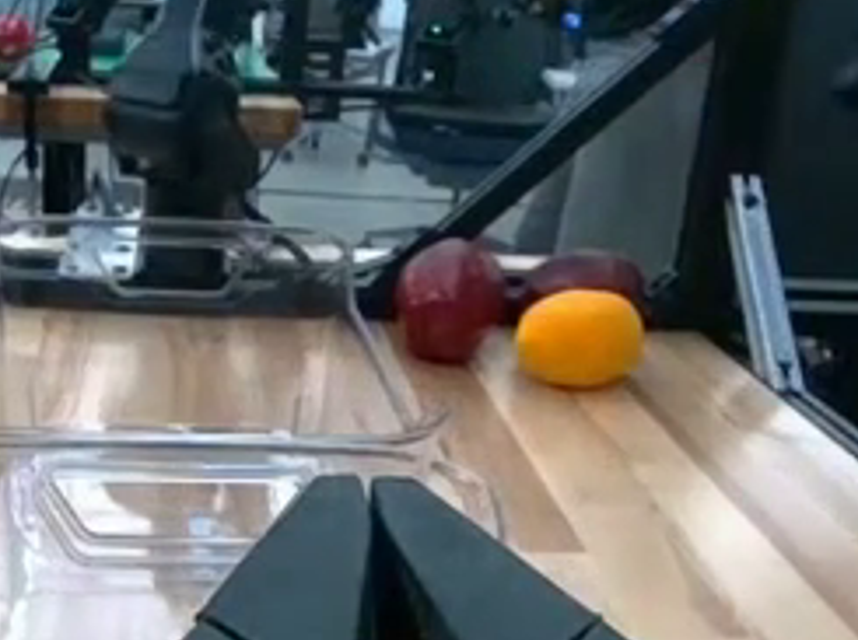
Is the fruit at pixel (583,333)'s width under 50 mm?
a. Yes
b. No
b.
